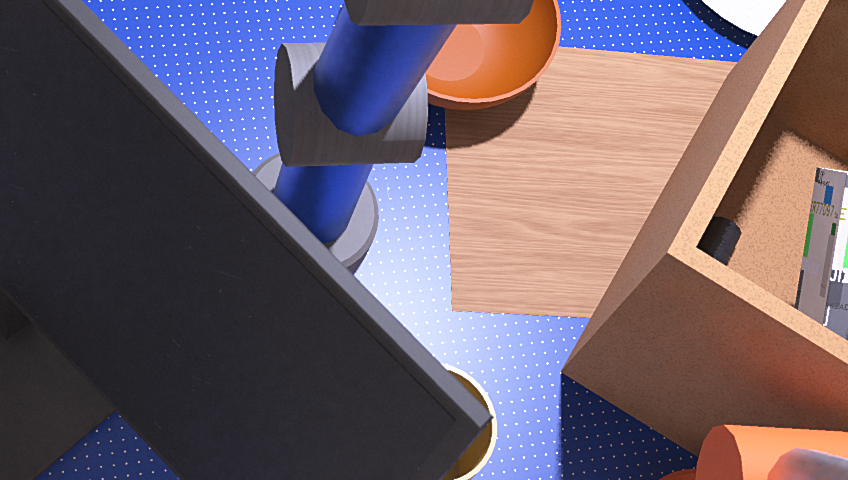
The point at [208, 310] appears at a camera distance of 69.6 centimeters.
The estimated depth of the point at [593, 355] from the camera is 110.4 centimeters.
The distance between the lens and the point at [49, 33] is 62.4 centimeters.
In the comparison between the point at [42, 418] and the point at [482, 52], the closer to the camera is the point at [42, 418].
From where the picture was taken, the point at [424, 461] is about 62.6 centimeters away.
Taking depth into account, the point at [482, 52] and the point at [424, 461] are 65.6 centimeters apart.
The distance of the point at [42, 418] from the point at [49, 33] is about 47.8 centimeters.
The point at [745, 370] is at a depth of 101.5 centimeters.
